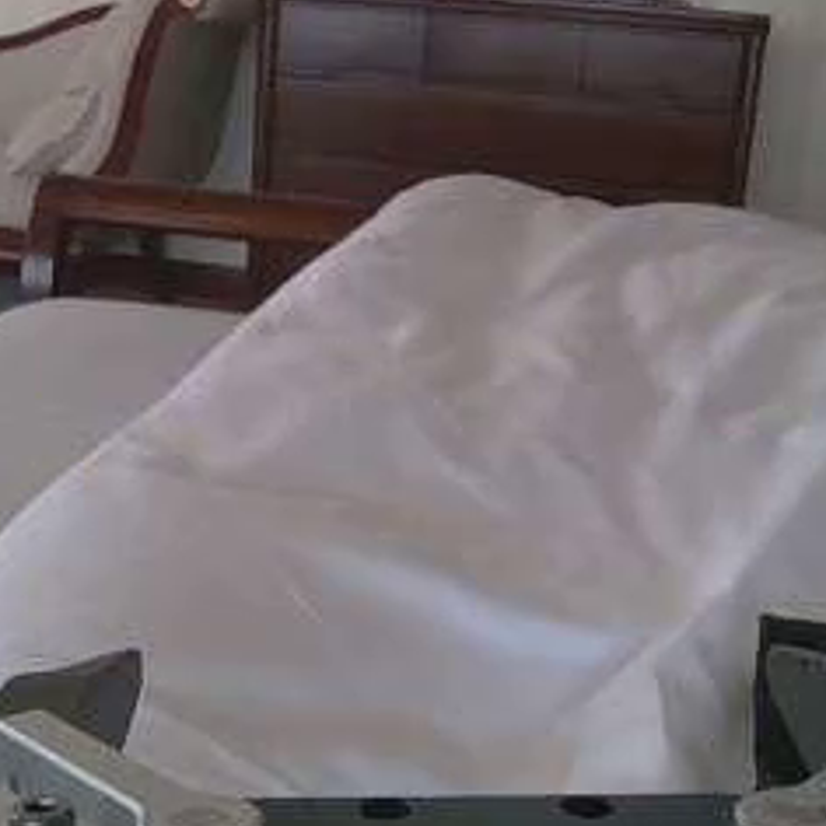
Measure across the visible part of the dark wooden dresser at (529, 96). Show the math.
True size: about 112.6 cm
Opposite edges: (262, 86), (755, 106)
Apparent size = sqrt((755 - 262)^2 + (106 - 86)^2) = 493 px
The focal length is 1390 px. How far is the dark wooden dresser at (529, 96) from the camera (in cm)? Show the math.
Distance = focal length * true size / apparent size = 1390 * 112.6 / 493 = 317.5 cm
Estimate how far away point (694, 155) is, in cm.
312.9
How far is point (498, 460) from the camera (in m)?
0.70
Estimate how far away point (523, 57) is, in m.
3.13
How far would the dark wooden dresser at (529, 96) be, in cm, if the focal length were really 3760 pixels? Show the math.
Distance = focal length * true size / apparent size = 3760 * 112.6 / 493 = 858.8 cm
